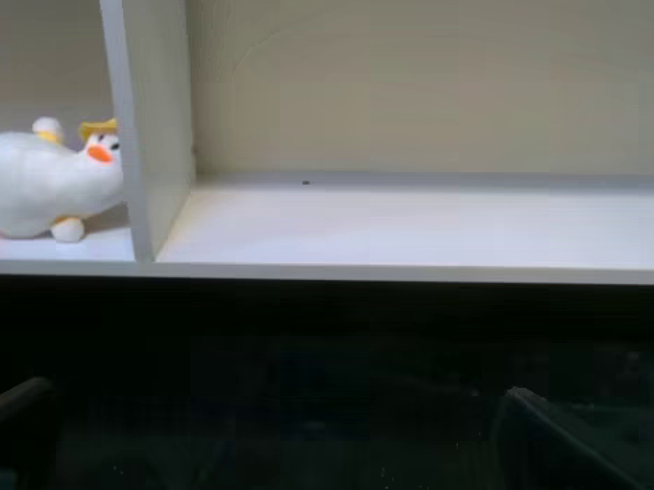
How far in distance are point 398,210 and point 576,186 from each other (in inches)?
7.93

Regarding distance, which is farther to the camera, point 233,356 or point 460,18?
point 460,18

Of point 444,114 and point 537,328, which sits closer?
point 537,328

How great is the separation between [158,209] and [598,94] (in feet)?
1.408

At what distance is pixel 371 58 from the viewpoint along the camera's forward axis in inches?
17.05

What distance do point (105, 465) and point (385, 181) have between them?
34.4 cm

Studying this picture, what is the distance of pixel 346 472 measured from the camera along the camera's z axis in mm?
265

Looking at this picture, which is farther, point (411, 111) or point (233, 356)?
point (411, 111)

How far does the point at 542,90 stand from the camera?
0.465 metres

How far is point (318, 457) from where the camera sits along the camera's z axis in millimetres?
272

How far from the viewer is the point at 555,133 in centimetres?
48.6

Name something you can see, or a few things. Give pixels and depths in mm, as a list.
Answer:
- white divider (147, 119): 283 mm
- white duck plush (42, 182): 281 mm

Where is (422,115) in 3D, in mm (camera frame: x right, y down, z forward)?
(92, -127, 463)

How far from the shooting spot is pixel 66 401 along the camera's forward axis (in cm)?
29.2

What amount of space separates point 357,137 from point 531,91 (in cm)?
17.0

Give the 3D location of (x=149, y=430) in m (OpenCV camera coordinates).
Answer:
(-0.112, 0.117, 0.278)

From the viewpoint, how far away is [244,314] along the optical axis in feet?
1.242

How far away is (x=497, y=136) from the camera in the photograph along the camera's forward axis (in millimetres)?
482
